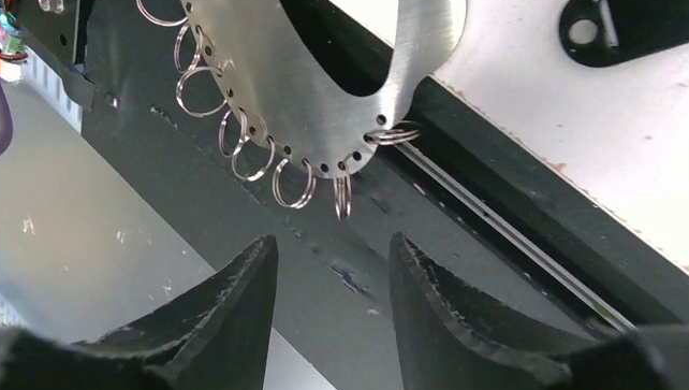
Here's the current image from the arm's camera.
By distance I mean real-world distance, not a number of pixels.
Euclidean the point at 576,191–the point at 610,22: 0.050 meters
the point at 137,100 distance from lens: 0.234 meters
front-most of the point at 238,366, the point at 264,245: The point at 238,366
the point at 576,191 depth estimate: 0.142 meters
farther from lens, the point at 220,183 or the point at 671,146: The point at 220,183
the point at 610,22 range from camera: 0.117 meters
